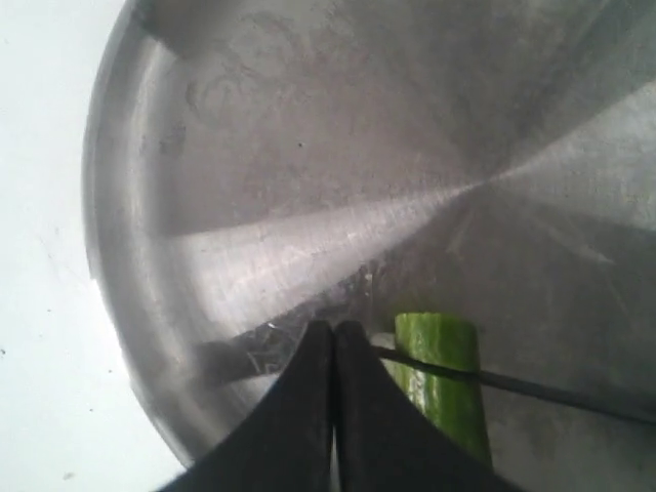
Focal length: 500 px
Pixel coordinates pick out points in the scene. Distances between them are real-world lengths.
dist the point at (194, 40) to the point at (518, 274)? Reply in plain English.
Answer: From the point at (194, 40) to the point at (518, 274) it is 13.9 cm.
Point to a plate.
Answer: (309, 154)
